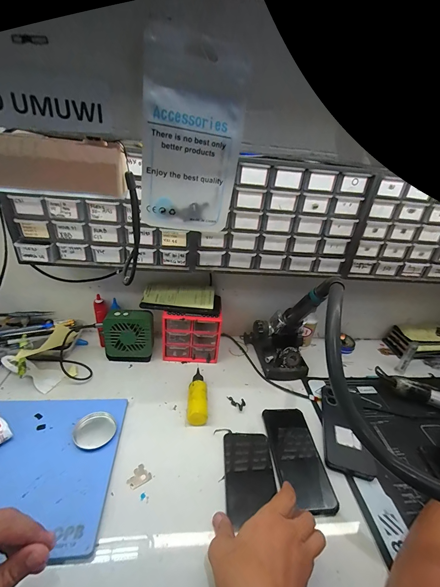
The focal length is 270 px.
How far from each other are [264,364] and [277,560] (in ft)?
1.224

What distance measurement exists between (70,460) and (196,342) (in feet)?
1.001

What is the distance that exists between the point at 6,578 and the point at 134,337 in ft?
1.228

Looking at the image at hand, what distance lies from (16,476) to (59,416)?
95 mm

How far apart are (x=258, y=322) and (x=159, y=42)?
50.2cm

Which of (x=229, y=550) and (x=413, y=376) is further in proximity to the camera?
(x=413, y=376)

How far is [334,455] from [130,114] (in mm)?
541

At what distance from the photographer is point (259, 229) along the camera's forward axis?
47.3cm

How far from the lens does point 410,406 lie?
563 millimetres

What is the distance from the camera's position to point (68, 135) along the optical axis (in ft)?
0.752

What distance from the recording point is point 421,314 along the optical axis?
744mm

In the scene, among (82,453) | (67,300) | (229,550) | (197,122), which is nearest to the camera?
(197,122)

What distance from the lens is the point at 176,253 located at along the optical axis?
47.7 cm

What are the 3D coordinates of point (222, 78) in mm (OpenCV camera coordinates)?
(2, -167, 213)

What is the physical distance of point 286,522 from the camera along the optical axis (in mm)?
303

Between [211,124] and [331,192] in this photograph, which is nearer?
[211,124]

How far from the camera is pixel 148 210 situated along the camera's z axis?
0.802ft

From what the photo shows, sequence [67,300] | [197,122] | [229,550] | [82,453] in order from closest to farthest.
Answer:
[197,122], [229,550], [82,453], [67,300]

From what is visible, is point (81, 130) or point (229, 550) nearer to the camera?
point (81, 130)

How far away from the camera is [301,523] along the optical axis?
319 mm

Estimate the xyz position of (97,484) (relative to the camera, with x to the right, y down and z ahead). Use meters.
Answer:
(-0.170, 0.266, 0.380)

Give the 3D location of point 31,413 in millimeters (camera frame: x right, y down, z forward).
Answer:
(-317, 202, 459)

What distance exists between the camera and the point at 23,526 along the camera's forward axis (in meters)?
0.248
